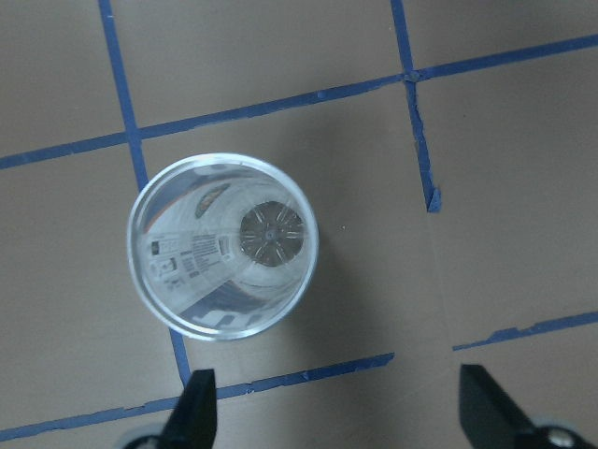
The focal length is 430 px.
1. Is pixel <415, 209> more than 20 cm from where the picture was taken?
yes
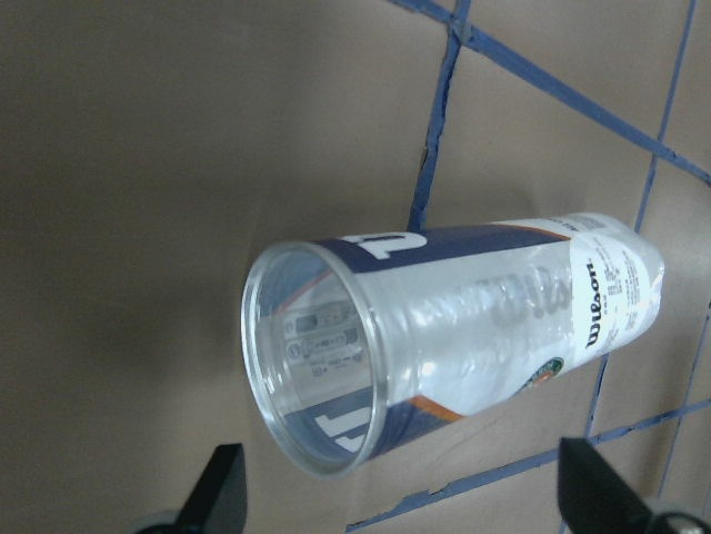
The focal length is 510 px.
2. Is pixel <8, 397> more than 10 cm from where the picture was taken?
yes
